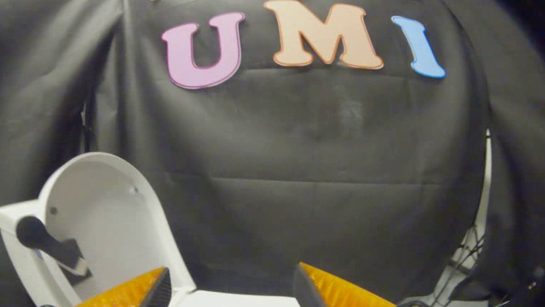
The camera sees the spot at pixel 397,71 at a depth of 68.1 cm.
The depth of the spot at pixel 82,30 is 57.6 cm.
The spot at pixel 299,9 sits 71.3 cm from the camera.
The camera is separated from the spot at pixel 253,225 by 70.9 cm.
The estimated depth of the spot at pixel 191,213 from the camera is 73.9 cm.
